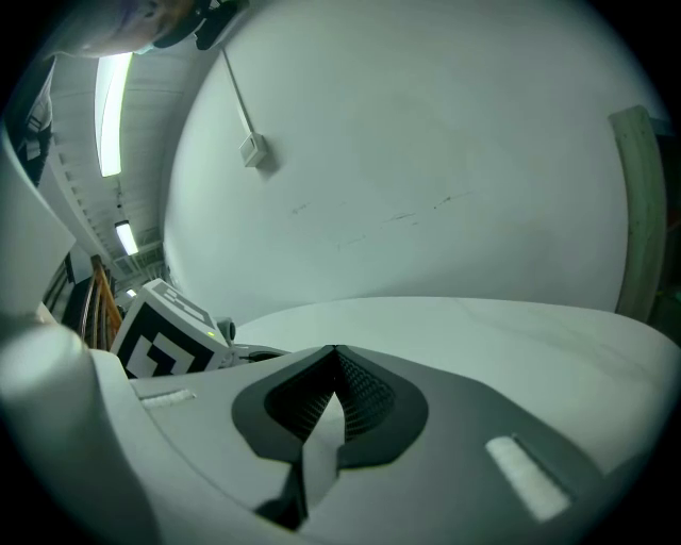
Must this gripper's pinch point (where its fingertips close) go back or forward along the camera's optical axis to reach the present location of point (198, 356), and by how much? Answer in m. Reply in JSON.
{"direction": "back", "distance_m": 0.036}

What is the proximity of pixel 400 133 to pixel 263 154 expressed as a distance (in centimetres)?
40.0

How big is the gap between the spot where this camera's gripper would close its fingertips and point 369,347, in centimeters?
18.9

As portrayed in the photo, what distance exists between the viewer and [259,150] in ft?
1.271

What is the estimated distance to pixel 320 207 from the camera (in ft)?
1.359

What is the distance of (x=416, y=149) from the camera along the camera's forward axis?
0.263m

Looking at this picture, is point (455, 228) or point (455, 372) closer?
point (455, 372)

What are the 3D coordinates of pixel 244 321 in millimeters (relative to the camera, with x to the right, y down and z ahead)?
(-657, 353, 1001)

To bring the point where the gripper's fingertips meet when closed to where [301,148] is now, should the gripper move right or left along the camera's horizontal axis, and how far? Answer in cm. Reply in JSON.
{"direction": "left", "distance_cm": 9.3}

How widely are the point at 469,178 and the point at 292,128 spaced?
1.499ft

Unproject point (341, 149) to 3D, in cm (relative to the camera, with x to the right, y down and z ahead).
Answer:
(0.6, -28.9, 32.8)

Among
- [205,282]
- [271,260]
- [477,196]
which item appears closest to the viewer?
[477,196]

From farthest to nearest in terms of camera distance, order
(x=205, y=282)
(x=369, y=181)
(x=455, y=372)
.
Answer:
(x=205, y=282)
(x=369, y=181)
(x=455, y=372)

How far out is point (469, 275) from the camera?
305mm

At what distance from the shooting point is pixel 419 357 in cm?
20.1

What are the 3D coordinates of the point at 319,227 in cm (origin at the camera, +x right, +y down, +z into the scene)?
(-5.3, -12.4, 44.1)

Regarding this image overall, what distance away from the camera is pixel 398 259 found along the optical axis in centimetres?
37.4

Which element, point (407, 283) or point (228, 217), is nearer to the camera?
point (407, 283)

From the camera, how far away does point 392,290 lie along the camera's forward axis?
1.352 feet

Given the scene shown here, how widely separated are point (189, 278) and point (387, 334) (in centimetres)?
213.9

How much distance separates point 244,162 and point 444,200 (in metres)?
0.582

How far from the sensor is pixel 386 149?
0.288 meters

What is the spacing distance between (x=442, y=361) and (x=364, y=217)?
327 mm

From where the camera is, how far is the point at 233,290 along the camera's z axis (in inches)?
34.56

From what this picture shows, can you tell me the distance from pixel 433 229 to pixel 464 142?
0.192 meters

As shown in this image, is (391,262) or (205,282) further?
(205,282)

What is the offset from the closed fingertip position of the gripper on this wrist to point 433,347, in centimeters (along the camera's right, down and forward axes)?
(14.7, 6.0, 9.8)
